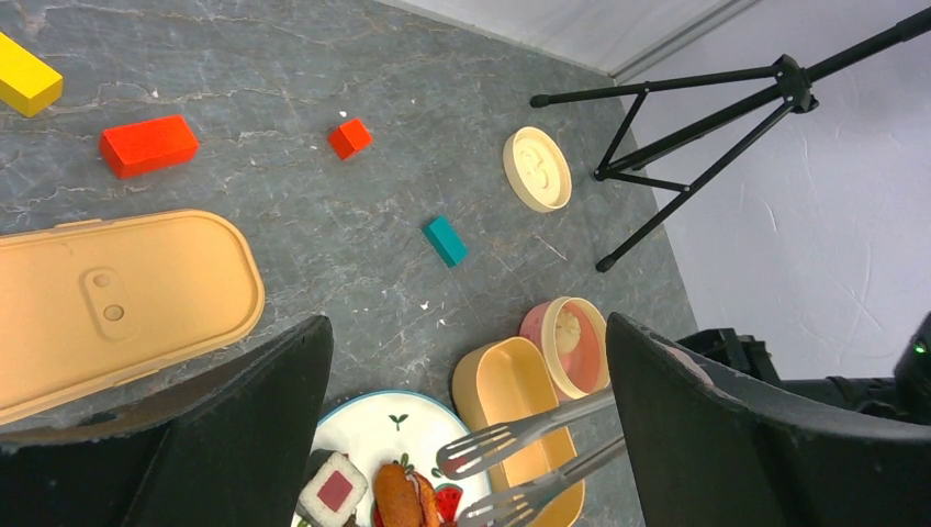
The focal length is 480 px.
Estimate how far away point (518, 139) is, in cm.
62.3
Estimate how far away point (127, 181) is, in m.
0.323
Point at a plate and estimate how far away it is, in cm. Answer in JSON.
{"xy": [392, 425], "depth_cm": 39.6}
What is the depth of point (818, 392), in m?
0.290
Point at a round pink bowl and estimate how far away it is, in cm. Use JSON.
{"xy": [586, 367], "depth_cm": 56.0}
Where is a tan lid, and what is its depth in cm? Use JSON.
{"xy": [134, 291], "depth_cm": 30.2}
